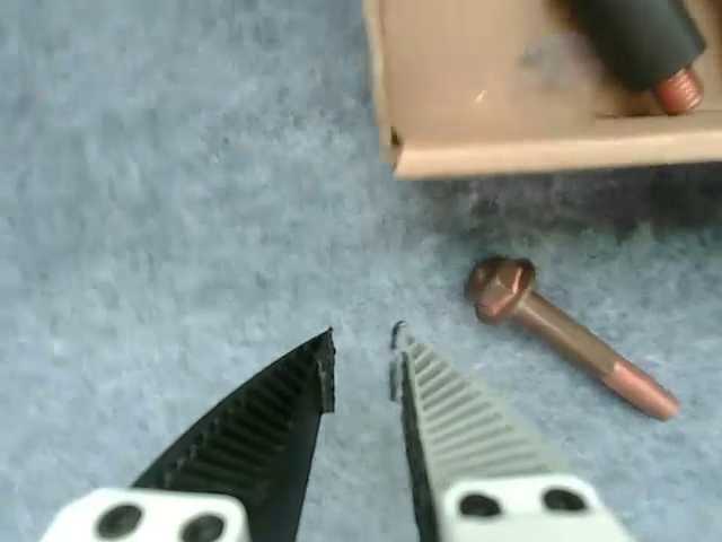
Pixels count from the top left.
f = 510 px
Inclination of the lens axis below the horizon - 72 degrees
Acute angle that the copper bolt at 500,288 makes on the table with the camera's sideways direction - 42 degrees
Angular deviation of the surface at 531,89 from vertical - 90 degrees
